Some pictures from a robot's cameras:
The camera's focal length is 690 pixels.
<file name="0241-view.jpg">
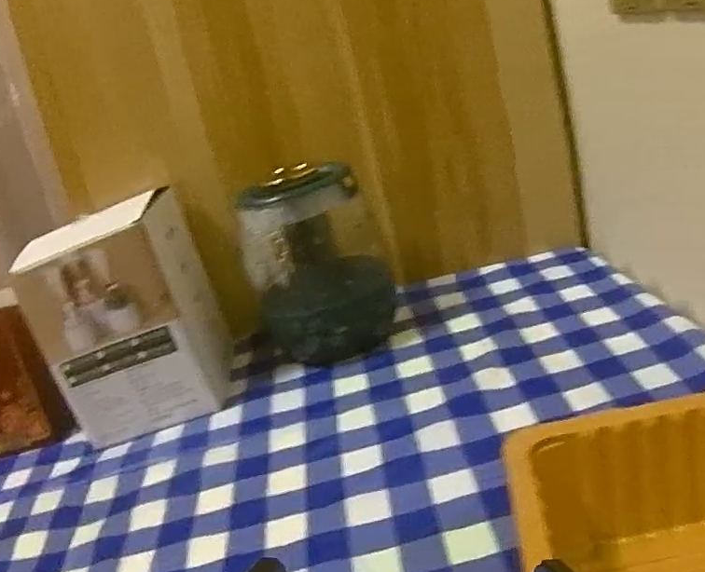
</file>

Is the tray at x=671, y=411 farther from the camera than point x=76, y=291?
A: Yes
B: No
B
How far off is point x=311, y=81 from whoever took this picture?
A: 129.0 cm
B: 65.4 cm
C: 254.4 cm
B
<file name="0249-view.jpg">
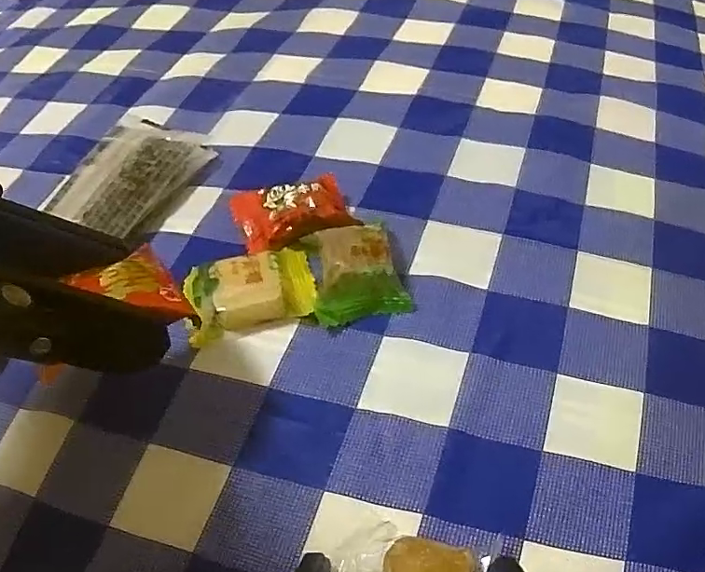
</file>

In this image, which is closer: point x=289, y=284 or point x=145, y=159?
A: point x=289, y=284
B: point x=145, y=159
A
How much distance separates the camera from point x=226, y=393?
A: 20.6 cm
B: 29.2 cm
A
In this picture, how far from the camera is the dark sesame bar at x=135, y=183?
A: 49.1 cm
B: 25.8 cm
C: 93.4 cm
B
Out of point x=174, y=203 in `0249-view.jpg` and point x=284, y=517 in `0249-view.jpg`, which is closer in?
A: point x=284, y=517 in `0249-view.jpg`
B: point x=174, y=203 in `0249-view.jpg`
A
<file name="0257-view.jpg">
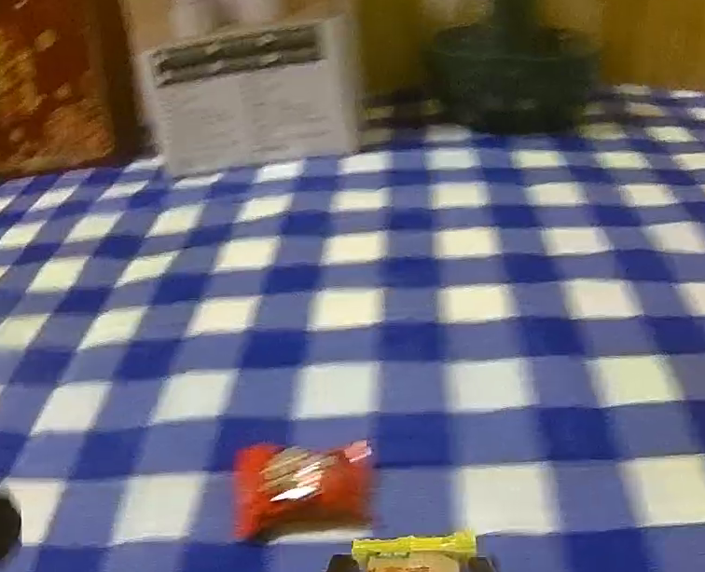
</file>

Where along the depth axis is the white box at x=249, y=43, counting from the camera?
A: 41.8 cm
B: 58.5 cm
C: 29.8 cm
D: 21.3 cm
A
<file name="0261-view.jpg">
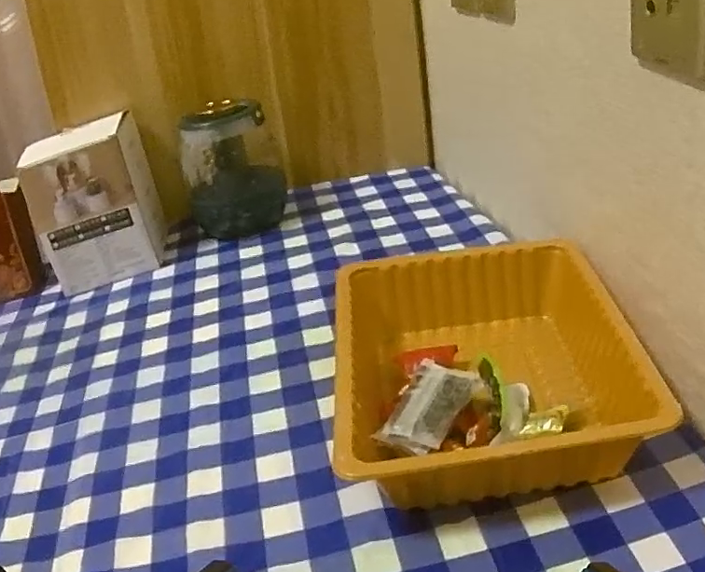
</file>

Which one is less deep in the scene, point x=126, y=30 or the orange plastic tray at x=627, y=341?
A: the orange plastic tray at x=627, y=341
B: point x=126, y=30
A
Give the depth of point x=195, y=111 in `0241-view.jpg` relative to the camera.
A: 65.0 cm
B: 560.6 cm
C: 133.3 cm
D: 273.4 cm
A
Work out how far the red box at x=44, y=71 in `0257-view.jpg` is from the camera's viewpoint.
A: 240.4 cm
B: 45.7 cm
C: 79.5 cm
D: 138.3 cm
B
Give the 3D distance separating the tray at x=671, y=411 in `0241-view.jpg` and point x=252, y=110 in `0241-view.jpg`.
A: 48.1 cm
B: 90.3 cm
A
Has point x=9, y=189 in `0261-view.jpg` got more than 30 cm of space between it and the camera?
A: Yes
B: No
A
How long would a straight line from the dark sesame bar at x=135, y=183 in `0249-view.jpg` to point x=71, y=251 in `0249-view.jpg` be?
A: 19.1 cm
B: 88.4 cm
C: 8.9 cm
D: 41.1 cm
C
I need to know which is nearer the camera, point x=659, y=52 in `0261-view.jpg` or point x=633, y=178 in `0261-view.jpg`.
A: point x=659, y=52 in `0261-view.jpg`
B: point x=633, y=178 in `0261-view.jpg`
A
